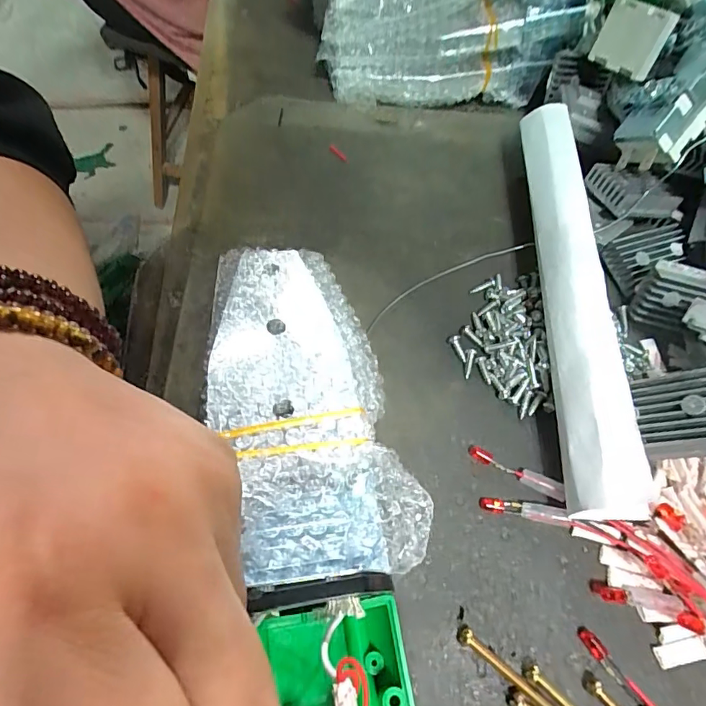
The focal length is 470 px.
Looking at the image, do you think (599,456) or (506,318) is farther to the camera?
(506,318)

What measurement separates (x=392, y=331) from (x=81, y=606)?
17.9 centimetres

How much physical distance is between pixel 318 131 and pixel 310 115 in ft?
0.04

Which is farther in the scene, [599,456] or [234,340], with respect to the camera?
[234,340]

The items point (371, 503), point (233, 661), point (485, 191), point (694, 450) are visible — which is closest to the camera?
point (233, 661)

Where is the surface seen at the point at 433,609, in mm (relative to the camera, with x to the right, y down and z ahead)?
(30, 96, 176)

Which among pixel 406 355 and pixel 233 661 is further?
pixel 406 355

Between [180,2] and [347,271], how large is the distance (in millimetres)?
720

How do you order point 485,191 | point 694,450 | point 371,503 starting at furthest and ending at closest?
point 485,191 → point 694,450 → point 371,503

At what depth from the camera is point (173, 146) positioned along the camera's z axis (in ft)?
4.46

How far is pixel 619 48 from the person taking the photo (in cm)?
26.8

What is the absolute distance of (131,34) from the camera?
77.7cm

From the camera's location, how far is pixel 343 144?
29.6 cm

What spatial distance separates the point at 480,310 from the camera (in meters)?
0.24

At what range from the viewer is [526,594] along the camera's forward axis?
0.18 meters

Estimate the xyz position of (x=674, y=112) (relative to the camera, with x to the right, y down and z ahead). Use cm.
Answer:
(16.0, -12.0, 23.3)

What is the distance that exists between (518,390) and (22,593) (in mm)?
192

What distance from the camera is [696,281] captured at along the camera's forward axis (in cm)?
23.2

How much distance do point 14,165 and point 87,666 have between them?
22.6cm

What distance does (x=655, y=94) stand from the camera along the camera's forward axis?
0.786ft

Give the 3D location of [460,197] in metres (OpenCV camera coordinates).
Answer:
(0.065, -0.094, 0.282)

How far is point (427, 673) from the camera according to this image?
0.17m

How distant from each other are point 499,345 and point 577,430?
2.20 inches
